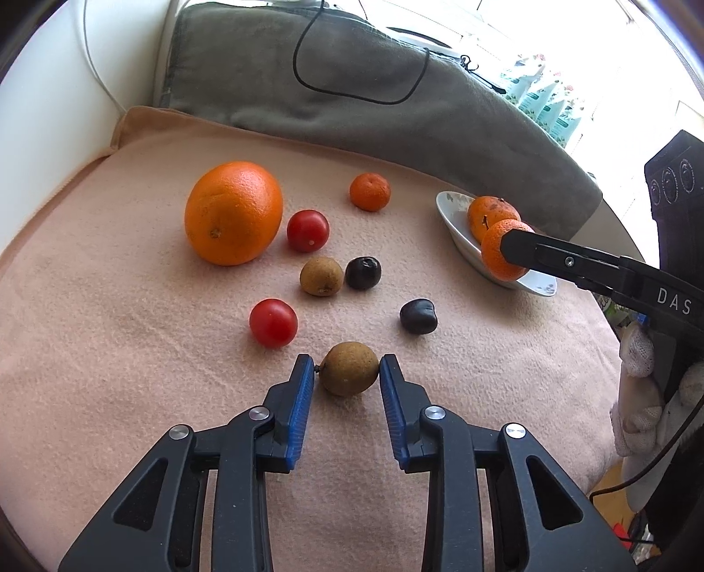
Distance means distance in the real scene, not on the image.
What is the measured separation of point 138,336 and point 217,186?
0.296 feet

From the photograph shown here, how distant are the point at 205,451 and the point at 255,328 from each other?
2.67 inches

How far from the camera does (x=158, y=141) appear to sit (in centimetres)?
23.2

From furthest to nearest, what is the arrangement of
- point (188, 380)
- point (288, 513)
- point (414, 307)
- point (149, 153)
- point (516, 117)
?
1. point (516, 117)
2. point (149, 153)
3. point (414, 307)
4. point (188, 380)
5. point (288, 513)

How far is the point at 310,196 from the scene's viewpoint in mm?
246

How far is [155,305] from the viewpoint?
0.398 feet

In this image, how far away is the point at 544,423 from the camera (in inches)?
5.80

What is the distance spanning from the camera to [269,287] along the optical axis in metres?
0.160

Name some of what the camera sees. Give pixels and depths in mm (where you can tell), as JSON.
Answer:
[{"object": "small brown fruit", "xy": [348, 368], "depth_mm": 116}, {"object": "plate", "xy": [458, 229]}, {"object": "grey cushion", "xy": [396, 110], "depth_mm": 282}, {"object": "held mandarin", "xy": [497, 255], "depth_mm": 129}, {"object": "small mandarin", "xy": [370, 192], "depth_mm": 246}]

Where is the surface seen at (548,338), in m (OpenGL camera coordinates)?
(0.208, -0.048, -0.220)

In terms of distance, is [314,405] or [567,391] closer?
[314,405]

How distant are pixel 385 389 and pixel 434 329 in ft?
0.252

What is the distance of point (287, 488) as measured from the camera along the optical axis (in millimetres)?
88

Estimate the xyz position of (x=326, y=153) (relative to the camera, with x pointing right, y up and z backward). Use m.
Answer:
(-0.027, 0.181, -0.320)

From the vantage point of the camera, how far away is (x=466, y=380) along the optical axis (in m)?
0.155

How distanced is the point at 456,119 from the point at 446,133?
26mm

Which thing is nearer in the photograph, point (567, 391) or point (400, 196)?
point (567, 391)

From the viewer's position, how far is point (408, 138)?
0.309 m
